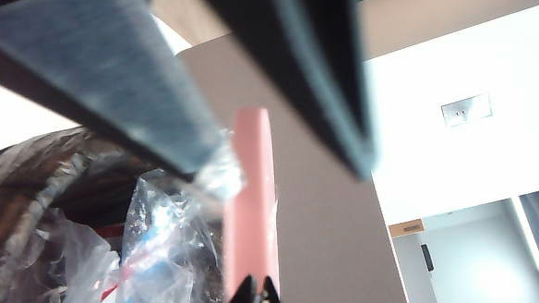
- How far left or right of the fingertips is the black bag seen at <49, 171> (cm)? A rough figure will do.
- The left-right offset of the black bag seen at <49, 171> with respect to the end effector is 9 centimetres left.
- How far ahead of the fingertips is the black bag seen at <49, 171>, measured along the gripper's pointing direction (cm)? A rough figure will do.
- The gripper's remaining advance to be level with the black bag seen at <49, 171> is 7 centimetres.
